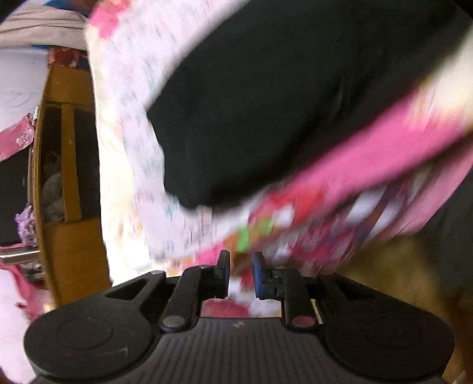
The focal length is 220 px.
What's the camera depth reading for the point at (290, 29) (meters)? Roughly 0.155 meters.
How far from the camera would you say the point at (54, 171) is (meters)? Roughly 0.648 meters.
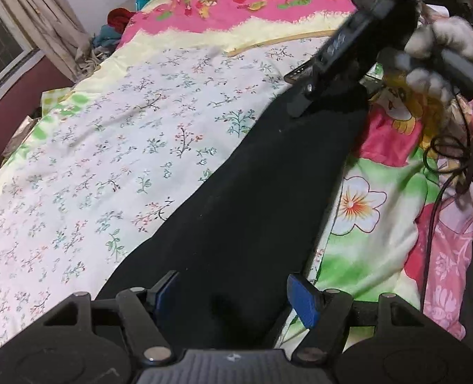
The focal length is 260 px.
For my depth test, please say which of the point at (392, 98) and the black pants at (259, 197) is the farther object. The point at (392, 98).
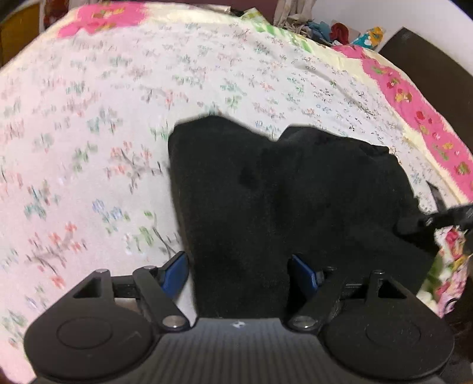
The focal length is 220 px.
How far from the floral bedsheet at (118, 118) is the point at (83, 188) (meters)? Roughly 0.089 meters.
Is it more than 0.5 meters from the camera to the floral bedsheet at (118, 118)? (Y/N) N.
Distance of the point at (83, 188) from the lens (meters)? Roughly 0.160 meters.
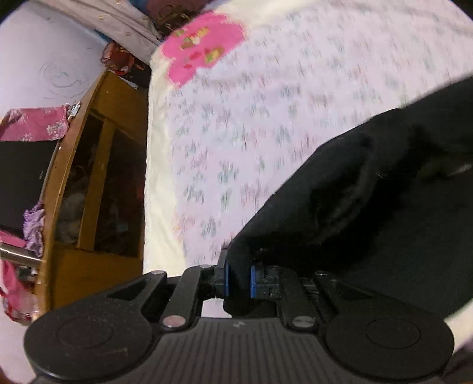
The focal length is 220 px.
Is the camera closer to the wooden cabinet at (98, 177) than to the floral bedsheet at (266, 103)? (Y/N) N.
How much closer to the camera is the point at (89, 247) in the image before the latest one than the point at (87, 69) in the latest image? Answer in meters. 1.080 meters.
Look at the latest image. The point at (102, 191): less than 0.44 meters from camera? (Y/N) N.
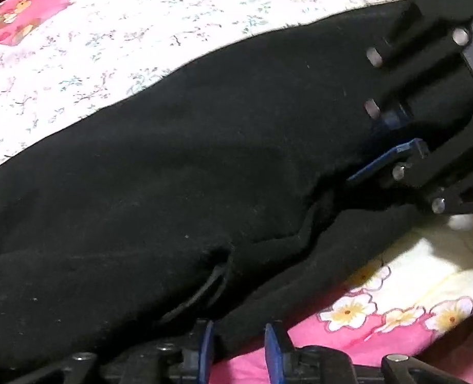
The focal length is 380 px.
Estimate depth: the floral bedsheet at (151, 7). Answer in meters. Roughly 0.475 meters.
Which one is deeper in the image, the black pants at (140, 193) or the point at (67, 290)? The black pants at (140, 193).
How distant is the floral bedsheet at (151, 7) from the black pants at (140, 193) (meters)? Roughly 0.374 meters.
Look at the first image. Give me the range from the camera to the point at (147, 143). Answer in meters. Roughly 0.286 meters.
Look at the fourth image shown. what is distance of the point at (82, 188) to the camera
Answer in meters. Roughly 0.715 meters.
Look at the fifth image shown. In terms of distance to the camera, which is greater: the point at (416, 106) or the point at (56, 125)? The point at (56, 125).
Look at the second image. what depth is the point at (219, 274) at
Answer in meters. Roughly 0.181 meters.
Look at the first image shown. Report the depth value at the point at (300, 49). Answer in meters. Roughly 0.154 meters.
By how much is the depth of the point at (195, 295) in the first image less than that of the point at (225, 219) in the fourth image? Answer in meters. 0.287 meters.
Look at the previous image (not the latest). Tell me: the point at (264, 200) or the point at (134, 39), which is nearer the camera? The point at (264, 200).
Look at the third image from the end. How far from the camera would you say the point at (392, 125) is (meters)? Roughly 0.544 meters.
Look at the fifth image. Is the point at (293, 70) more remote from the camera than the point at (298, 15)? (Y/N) N.
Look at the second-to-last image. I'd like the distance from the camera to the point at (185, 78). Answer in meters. Roughly 0.603 meters.
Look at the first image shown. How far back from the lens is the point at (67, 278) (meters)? Roughly 0.547 meters.
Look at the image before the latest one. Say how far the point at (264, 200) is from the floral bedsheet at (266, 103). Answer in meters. Roughly 0.196 meters.
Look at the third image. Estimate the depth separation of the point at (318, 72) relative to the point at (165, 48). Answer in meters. Roughly 0.173 meters.
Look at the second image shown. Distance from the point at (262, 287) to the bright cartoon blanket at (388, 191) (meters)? Roughly 0.128 meters.
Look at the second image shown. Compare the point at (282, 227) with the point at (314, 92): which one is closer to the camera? The point at (282, 227).
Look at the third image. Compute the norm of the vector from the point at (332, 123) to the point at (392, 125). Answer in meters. Roughly 0.406 meters.
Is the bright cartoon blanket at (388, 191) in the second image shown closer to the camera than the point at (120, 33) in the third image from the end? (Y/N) Y.
